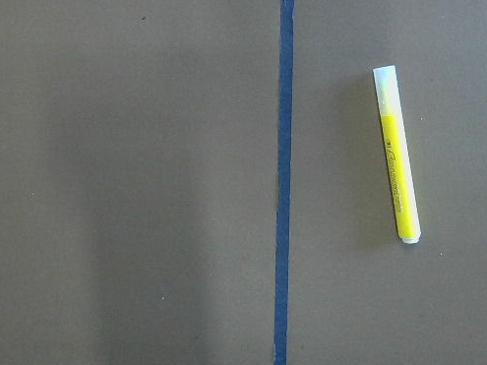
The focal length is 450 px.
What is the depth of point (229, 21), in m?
0.344
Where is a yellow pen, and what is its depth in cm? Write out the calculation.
Location: (396, 155)
Edges: (383, 66), (410, 243)
Span in pixels = sqrt((410 - 383)^2 + (243 - 66)^2) = 179 px
Actual span: about 13.4 cm
Depth = focal length * actual span / span in pixels = 450 * 13.4 / 179 = 33.7 cm
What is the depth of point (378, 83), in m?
0.337
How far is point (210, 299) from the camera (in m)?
0.357
